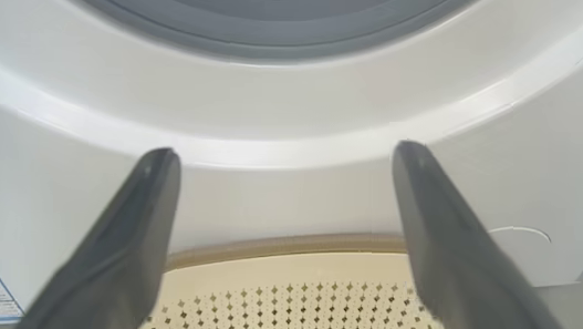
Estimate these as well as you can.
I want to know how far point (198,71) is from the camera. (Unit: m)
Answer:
Approximately 0.306 meters.
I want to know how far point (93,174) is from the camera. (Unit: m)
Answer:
Approximately 0.339 meters.
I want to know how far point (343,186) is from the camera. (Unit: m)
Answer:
Approximately 0.371 meters.
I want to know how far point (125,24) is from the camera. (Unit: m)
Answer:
Approximately 0.278 meters.
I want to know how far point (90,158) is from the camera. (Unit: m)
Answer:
Approximately 0.329 meters.
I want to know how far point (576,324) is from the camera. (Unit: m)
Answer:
Approximately 0.503 meters.
